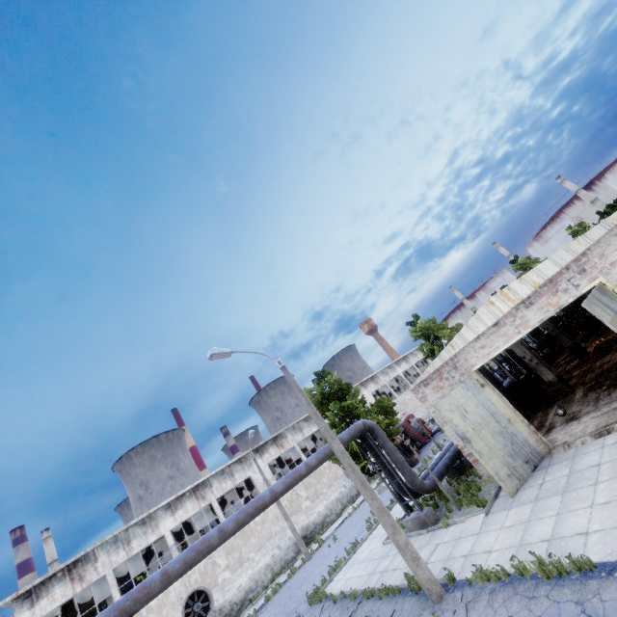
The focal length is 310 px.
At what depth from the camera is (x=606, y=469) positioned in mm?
8953

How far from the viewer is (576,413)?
1341 cm

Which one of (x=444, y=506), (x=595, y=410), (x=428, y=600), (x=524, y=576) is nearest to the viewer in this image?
(x=524, y=576)

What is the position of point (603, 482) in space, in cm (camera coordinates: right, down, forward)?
(822, 486, 861)

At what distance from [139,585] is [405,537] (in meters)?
8.08

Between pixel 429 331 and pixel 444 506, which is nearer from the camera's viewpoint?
pixel 444 506

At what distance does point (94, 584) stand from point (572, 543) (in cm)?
4665

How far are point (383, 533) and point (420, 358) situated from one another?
39.1 meters

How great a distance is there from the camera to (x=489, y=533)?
1026 centimetres

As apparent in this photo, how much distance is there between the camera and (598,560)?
6.59 meters

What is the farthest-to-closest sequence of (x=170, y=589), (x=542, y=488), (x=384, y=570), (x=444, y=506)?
(x=170, y=589)
(x=444, y=506)
(x=384, y=570)
(x=542, y=488)

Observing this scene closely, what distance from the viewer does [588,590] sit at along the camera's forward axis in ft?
20.2

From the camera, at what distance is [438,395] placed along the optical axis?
15.1 metres

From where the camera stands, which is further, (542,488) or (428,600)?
(542,488)

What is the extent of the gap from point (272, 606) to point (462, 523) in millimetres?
15677

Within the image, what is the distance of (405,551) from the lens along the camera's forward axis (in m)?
9.47

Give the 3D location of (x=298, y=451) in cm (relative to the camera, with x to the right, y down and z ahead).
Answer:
(-111, 1563, 3369)

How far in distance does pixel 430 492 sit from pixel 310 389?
325 inches

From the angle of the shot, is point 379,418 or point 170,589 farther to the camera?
point 170,589

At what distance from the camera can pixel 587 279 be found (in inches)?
401

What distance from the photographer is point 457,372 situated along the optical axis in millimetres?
14109

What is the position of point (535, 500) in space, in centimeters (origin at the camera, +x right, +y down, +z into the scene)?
(741, 627, 1006)

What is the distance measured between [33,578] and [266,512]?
308 ft
